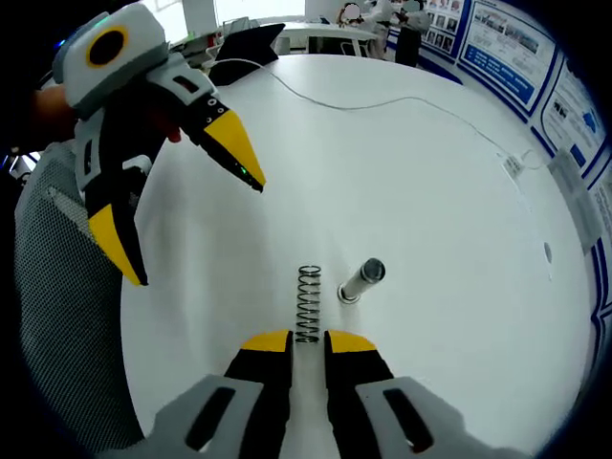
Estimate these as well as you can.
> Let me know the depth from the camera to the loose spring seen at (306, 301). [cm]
13.4 cm
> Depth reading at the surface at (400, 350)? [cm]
11.8 cm
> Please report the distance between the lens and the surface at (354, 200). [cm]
17.3 cm
